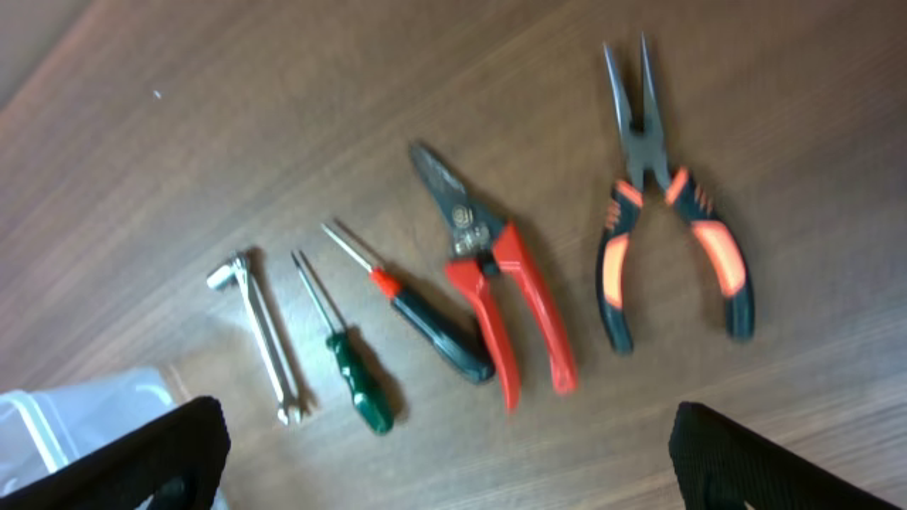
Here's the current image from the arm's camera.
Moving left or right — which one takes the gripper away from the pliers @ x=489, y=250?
left
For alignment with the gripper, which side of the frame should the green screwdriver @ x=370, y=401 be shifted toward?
right
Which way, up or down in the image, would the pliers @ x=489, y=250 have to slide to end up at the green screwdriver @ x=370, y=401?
down
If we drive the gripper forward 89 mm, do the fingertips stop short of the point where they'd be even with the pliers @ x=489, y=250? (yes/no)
yes
